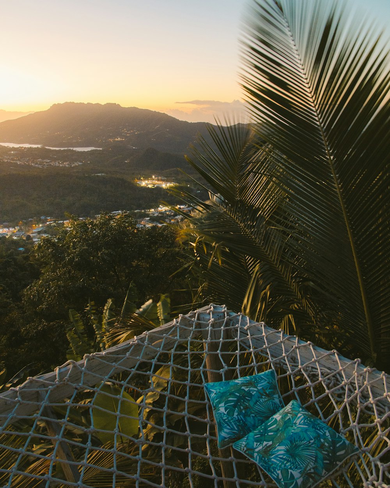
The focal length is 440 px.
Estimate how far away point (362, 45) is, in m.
2.918
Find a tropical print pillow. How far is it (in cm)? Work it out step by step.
Pixel: (243, 404)
Opposite edges: (216, 425), (276, 379)
Apparent span = √((276 - 216)² + (425 - 379)²) = 76 px
True span ≈ 49.2 cm
Distance = focal length × true span / apparent span = 440 × 49.2 / 76 = 284.8 cm
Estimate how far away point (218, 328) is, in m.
3.298
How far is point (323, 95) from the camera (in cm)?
303.9
